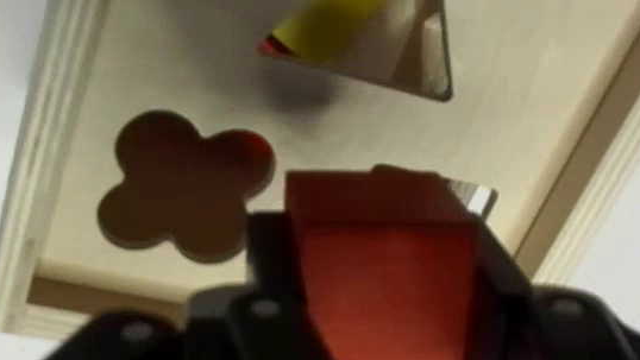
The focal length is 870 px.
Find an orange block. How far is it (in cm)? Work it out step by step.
Location: (383, 228)
Edges: (300, 272), (475, 272)
Span in pixels = 475 - 300 = 175 px
Physical span ≈ 2.9 cm
Depth = focal length · physical span / span in pixels = 870 · 2.9 / 175 = 14.4 cm
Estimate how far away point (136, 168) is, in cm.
20.3
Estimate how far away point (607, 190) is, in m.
0.21
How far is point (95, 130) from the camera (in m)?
0.20
